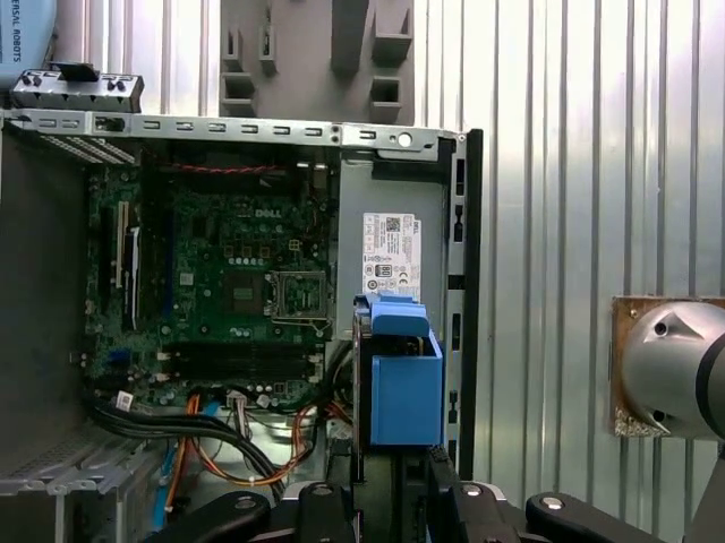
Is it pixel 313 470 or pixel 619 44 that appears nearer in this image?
pixel 313 470

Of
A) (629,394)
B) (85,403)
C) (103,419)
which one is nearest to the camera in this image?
(103,419)

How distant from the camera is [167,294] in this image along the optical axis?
44.5 cm

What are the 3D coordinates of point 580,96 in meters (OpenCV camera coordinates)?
(0.246, -0.204, 0.502)

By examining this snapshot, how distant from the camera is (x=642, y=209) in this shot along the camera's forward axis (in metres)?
0.505

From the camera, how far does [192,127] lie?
0.305 meters

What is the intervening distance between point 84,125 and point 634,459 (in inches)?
24.46

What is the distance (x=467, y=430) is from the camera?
32.2cm

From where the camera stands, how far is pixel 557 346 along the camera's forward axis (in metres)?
0.498

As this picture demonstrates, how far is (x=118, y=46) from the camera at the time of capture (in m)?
0.467

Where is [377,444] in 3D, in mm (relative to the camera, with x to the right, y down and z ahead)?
(4, 48, 128)

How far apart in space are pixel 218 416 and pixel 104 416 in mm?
97

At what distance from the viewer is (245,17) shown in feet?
1.534

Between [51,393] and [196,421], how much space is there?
138mm

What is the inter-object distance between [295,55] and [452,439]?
40.6 cm

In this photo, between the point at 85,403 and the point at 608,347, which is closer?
the point at 85,403

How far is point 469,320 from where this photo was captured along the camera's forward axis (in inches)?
12.67

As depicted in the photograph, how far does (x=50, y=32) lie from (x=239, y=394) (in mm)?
401

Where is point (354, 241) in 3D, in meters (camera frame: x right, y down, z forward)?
(-0.007, -0.026, 0.327)

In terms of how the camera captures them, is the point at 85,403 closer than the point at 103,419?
No

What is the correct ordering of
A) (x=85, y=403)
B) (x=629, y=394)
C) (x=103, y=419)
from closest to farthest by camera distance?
1. (x=103, y=419)
2. (x=85, y=403)
3. (x=629, y=394)

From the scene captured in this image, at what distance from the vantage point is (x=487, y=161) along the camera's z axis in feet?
1.621

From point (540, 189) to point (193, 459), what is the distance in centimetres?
47.8
